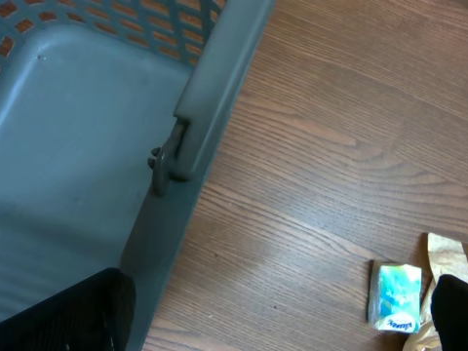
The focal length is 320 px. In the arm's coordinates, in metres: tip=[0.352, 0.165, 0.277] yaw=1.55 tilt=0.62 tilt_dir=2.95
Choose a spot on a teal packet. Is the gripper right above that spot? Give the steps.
Teal packet: at (394, 279)
Where the gripper would land: (248, 242)
Gap right in the image ≈ 0.163 m
Gap up in the image ≈ -0.038 m
Image right, in the arm's axes = (cos(yaw), sin(yaw)) = (cos(1.55), sin(1.55)) = (0.021, 1.000)
Image up, in the arm's axes = (-sin(yaw), cos(yaw)) = (-1.000, 0.021)
Move = gap right · image right + gap up · image up = 0.163 · (0.021, 1.000) + (-0.038) · (-1.000, 0.021) = (0.041, 0.162) m
Goal = tip + move = (0.352, 0.165) + (0.041, 0.162) = (0.393, 0.327) m
Length of the move = √(0.041² + 0.162²) = 0.167 m
Lined up (within 0.02 m)? 0.167 ≥ 0.02, so no
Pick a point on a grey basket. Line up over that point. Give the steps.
Grey basket: at (87, 67)
Where the gripper would land: (248, 242)
Gap right in the image ≈ -0.185 m
Gap up in the image ≈ 0.190 m
Image right, in the arm's axes = (cos(yaw), sin(yaw)) = (cos(1.55), sin(1.55)) = (0.021, 1.000)
Image up, in the arm's axes = (-sin(yaw), cos(yaw)) = (-1.000, 0.021)
Move = gap right · image right + gap up · image up = -0.185 · (0.021, 1.000) + 0.190 · (-1.000, 0.021) = (-0.194, -0.181) m
Goal = tip + move = (0.352, 0.165) + (-0.194, -0.181) = (0.158, -0.016) m
Length of the move = √((-0.194)² + (-0.181)²) = 0.265 m
Lined up before moving (within 0.02 m)? 0.265 ≥ 0.02, so no
